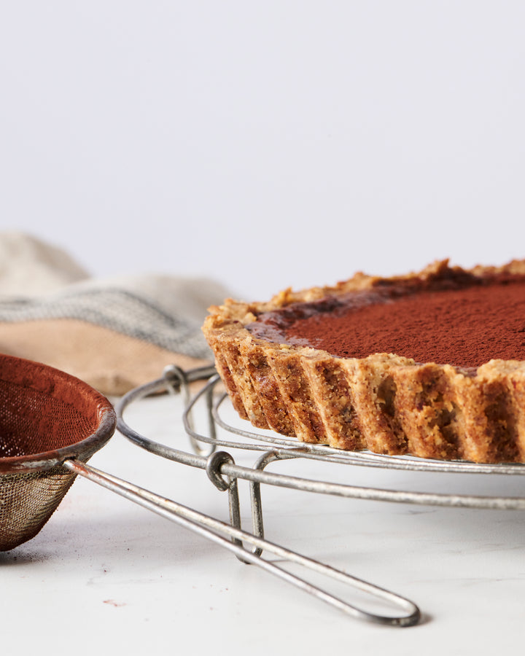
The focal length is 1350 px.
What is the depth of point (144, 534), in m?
0.441
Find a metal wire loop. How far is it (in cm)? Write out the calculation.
Pixel: (216, 471)
Edges: (218, 451), (222, 491)
Size in the image = √((222 - 218)² + (491 - 451)²) = 40 px
Physical size ≈ 1.2 cm
Depth = focal length · physical size / size in the image = 1350 · 1.2 / 40 = 40.5 cm
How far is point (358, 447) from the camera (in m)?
0.425
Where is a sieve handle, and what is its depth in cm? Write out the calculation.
Pixel: (230, 533)
Edges: (63, 463), (416, 620)
Size in the image = √((416 - 63)² + (620 - 463)²) = 386 px
Physical size ≈ 10.6 cm
Depth = focal length · physical size / size in the image = 1350 · 10.6 / 386 = 37.1 cm
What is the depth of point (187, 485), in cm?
50.6
